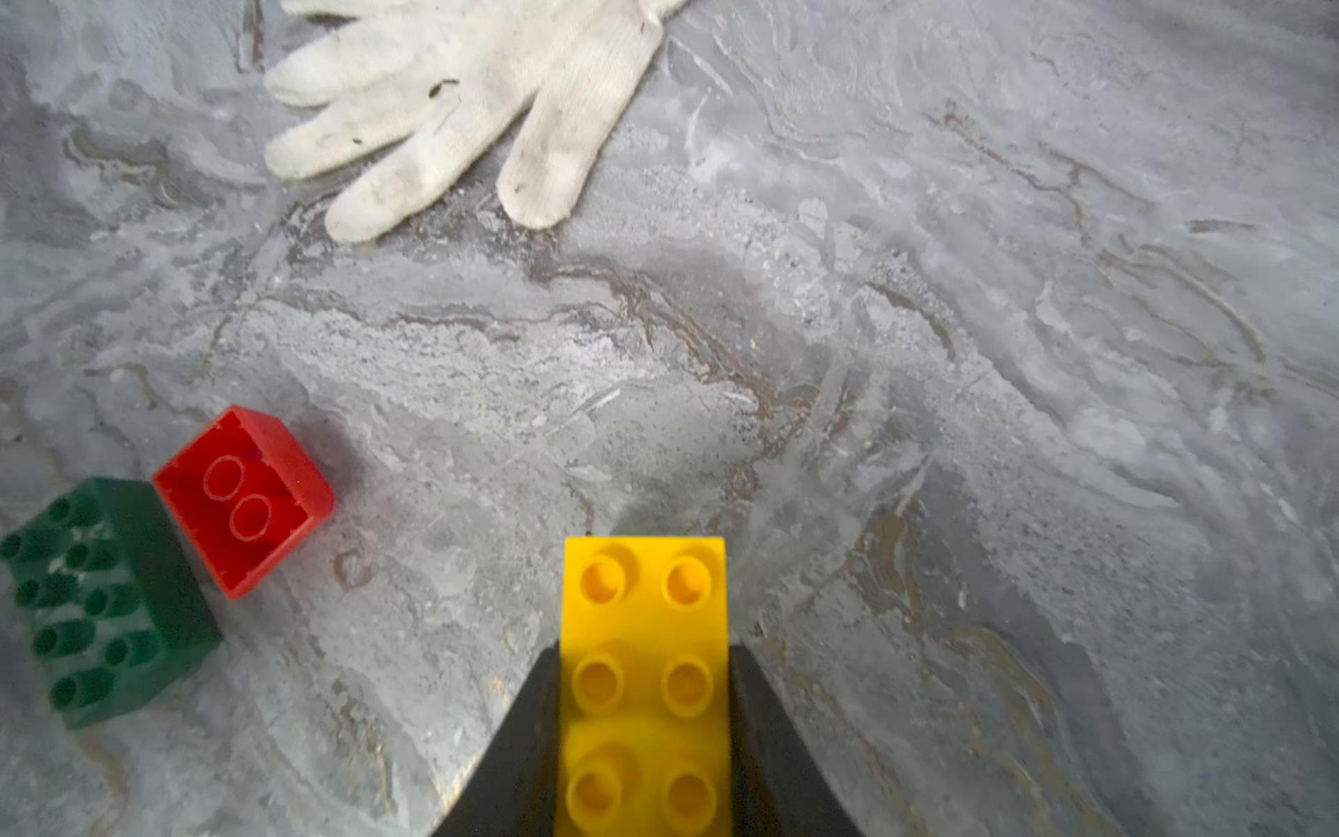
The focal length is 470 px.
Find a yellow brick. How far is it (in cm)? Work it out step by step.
Pixel: (644, 707)
Edges: (561, 687), (727, 687)
Span in pixels = 727 − 561 = 166 px
True span ≈ 3.0 cm
Depth = focal length × true span ÷ span in pixels = 470 × 3.0 ÷ 166 = 8.5 cm
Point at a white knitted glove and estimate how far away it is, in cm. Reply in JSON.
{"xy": [434, 71], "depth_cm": 18.0}
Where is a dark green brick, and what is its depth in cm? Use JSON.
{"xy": [109, 600], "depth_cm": 12.9}
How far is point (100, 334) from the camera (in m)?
0.166
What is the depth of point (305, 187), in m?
0.178
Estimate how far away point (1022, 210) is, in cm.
17.1
